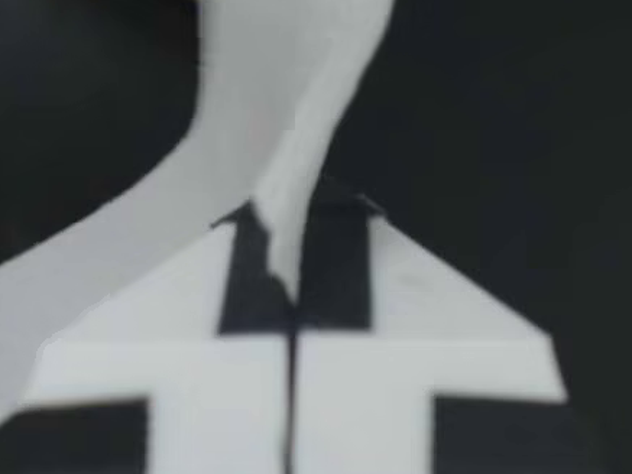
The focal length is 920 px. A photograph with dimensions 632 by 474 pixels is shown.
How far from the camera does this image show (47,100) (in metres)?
0.36

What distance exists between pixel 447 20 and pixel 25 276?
20.9 centimetres

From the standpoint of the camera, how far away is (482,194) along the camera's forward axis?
36.4 cm

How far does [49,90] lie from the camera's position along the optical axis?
1.176 feet

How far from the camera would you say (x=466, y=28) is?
401 mm

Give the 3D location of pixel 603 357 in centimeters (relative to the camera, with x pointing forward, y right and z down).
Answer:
(33.9, 10.5, 4.4)

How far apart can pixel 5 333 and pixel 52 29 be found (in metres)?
0.13

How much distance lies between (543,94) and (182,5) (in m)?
0.16

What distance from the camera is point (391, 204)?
356 millimetres

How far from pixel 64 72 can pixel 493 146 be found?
0.574ft

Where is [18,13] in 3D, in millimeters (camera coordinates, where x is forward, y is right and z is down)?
(373, -122, -92)

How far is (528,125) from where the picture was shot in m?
0.38

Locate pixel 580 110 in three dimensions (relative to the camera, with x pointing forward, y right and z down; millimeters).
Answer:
(388, 111, -53)

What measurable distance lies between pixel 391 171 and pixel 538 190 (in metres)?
0.06

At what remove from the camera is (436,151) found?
0.37m

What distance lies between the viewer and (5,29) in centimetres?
36.9

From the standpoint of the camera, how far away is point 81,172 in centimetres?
34.4

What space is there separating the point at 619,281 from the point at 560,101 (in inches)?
3.25
